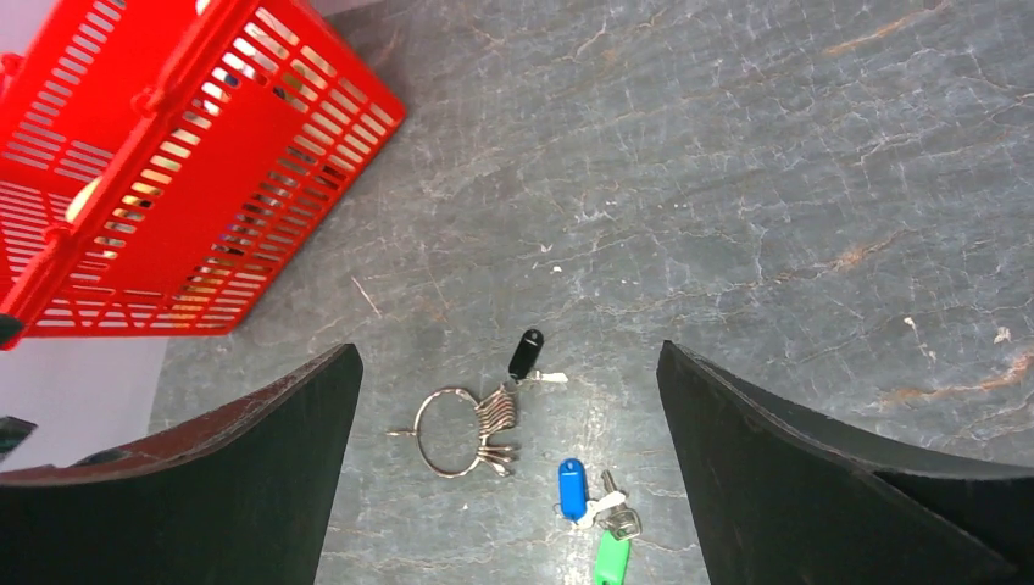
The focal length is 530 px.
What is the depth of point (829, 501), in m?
0.070
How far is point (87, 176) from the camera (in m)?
0.688
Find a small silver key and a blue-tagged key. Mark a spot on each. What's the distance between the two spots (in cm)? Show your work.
Small silver key: at (622, 523), depth ≈ 41.0 cm
Blue-tagged key: at (572, 472), depth ≈ 43.6 cm
Difference across the image ≈ 4.8 cm
Depth difference = 43.6 − 41.0 = 2.6 cm
Total distance = √(difference across the image² + depth difference²) = √(4.8² + 2.6²) = 5.5 cm
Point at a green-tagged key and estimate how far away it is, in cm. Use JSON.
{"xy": [612, 557], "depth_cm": 40.6}
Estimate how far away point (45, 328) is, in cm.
49.4
